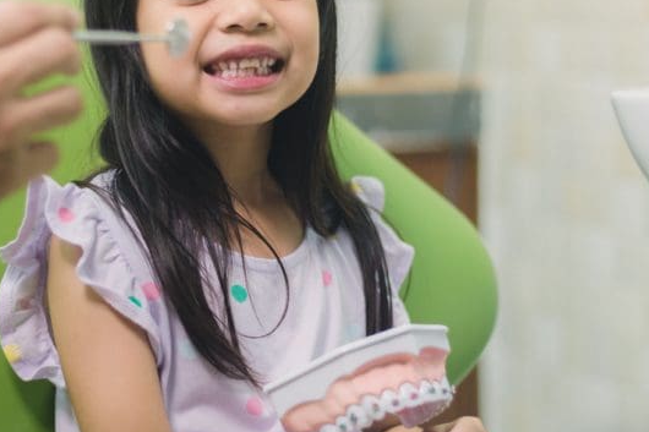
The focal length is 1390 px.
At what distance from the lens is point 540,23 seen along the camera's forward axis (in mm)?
2625

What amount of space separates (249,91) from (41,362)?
1.03 feet

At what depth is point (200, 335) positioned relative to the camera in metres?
1.26

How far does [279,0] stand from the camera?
4.30ft

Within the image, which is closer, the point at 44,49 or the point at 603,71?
the point at 44,49

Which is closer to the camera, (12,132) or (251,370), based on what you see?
(12,132)

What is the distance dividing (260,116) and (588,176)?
1.33 metres

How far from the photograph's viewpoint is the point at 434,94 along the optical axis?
9.17 ft

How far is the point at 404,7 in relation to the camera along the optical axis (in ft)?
10.5

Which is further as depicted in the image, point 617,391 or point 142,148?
point 617,391

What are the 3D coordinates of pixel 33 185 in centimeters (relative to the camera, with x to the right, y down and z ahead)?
(-27, -3, 128)

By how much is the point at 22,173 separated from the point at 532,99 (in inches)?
76.3

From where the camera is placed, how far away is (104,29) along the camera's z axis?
133cm

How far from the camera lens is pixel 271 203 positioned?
1434 mm

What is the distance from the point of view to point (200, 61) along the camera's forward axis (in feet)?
4.19

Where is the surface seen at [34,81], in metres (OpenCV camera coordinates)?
(-0.17, -0.08, 0.82)

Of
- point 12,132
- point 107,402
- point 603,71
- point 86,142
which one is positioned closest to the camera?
point 12,132

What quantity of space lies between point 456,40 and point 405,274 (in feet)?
5.08

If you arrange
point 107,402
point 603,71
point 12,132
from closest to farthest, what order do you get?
point 12,132 → point 107,402 → point 603,71

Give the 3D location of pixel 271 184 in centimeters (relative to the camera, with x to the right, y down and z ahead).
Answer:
(-6, -3, 146)

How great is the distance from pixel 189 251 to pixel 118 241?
7 cm

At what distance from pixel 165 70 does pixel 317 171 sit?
0.23 metres

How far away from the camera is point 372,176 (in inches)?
60.6
